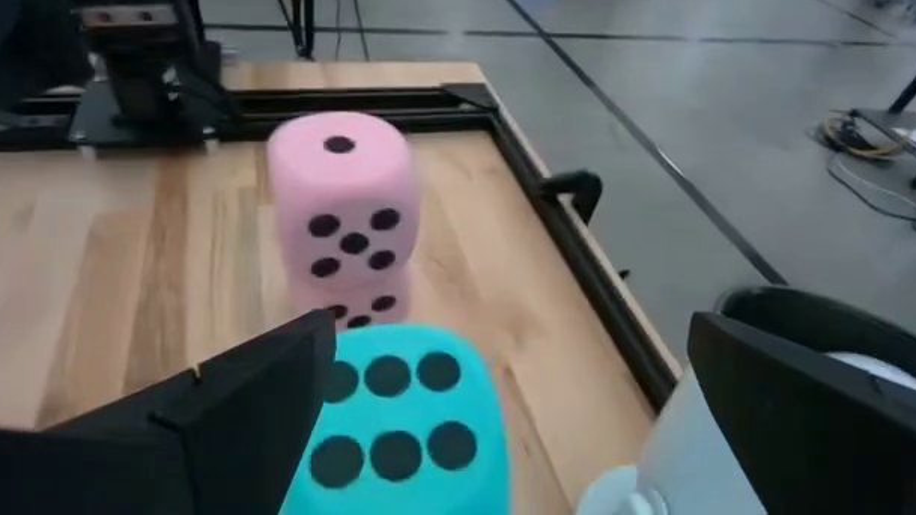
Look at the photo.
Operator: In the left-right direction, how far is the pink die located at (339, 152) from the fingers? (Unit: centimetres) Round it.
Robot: Estimate: 8cm to the left.
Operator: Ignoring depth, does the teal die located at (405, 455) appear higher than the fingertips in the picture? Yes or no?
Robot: No.
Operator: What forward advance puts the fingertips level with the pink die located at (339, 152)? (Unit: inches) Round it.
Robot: 7in or so.
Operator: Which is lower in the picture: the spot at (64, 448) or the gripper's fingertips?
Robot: The spot at (64, 448) is lower in the picture.
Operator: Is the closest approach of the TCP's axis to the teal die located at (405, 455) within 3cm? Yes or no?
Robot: no
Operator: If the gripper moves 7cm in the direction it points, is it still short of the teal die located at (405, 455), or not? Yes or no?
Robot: no
